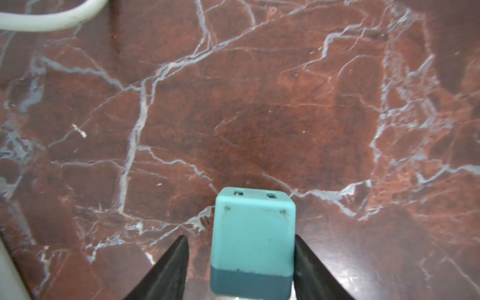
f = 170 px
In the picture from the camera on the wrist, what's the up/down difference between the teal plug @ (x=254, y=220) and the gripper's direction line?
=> 1.0 in up
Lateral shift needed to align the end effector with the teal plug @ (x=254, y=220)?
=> 0.3 in to the right
